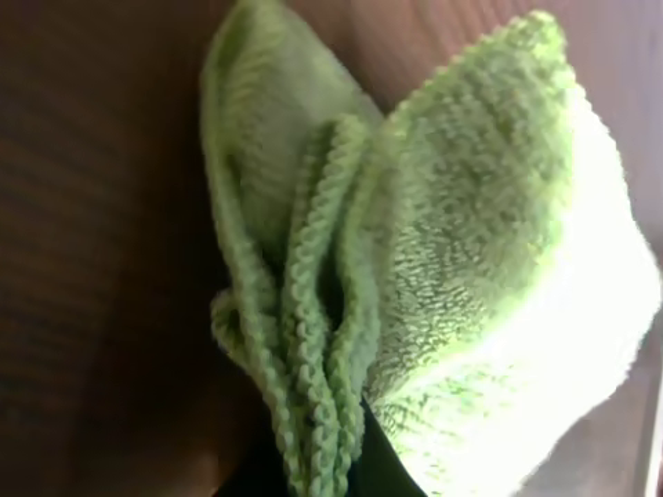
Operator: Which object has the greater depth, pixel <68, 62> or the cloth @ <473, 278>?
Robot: cloth @ <473, 278>
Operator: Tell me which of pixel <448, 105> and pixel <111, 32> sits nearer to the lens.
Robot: pixel <111, 32>
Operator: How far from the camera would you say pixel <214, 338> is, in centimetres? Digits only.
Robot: 9.8
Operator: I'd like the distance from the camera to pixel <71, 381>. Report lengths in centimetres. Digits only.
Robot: 7.6
